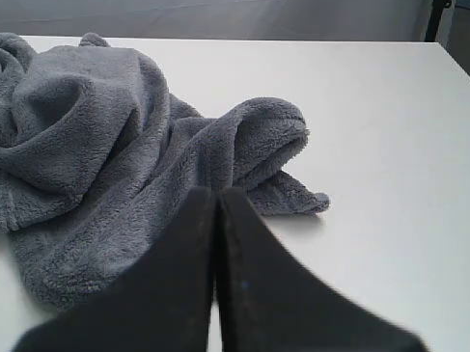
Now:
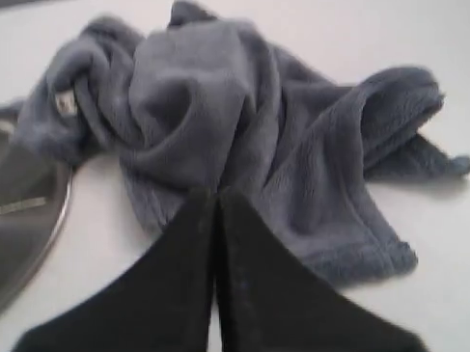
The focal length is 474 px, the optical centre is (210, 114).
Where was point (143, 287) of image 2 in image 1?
on the gripper
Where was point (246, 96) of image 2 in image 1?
[135, 109]
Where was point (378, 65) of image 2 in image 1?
hidden
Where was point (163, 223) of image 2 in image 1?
[13, 222]
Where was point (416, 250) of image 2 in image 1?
hidden
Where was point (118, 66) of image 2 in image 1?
[10, 73]
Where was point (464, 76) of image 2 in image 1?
[330, 143]
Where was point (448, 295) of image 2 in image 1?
hidden
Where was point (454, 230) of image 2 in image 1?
[307, 258]
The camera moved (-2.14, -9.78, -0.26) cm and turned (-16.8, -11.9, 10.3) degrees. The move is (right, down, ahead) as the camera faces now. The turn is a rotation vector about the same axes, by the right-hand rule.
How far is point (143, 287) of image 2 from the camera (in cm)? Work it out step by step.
Match in image 1: it moves with the camera, so can't triangulate
Depth: about 7.0 cm
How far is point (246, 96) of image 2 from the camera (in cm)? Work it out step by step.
Match in image 1: (135, 109)
Lens distortion: small
Without the rotation = (135, 109) rotated by (16.8, 11.9, -10.3) degrees = (221, -28)
Disparity in y = -28 - 96 = -124 px
Pixels from centre = -28 - 114 = -142 px
Depth = (focal length * move down - pixels from centre * move ahead) / disparity = (474 * (-9.78) - (-142) * (-0.26)) / (-124) = (-4635.72 - 36.92) / (-124) = -4672.64 / (-124) = 37.7 cm
